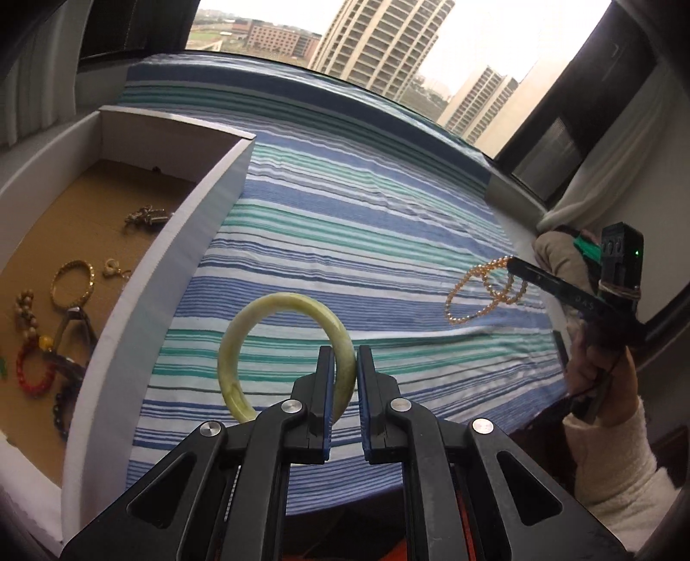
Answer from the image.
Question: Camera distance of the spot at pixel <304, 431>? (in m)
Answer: 0.073 meters

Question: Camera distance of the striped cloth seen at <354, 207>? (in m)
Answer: 0.467 meters

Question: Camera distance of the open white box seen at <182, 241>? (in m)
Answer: 0.197 meters

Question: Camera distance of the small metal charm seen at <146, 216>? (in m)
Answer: 0.263 meters

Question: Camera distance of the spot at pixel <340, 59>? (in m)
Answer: 0.602 meters

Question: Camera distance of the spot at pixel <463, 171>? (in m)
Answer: 0.792 meters

